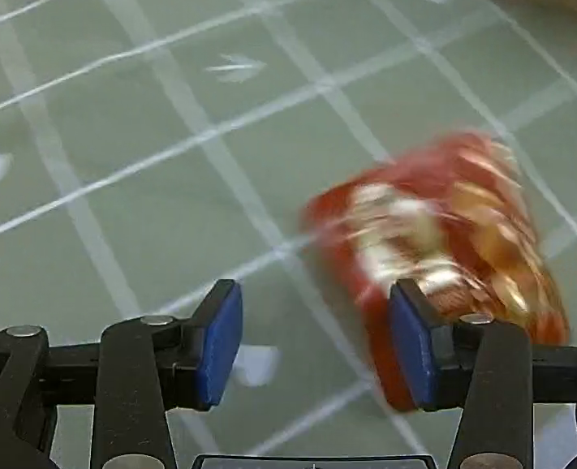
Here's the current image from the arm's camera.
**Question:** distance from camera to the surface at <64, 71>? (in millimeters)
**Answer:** roughly 210mm

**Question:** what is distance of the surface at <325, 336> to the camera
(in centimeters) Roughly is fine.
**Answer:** roughly 18cm

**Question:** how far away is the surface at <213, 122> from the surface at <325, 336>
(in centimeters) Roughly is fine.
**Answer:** roughly 8cm

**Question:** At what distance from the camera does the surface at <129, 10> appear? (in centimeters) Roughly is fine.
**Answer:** roughly 23cm

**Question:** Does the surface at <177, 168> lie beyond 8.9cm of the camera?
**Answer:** yes

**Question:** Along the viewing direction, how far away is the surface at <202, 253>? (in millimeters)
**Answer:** roughly 186mm

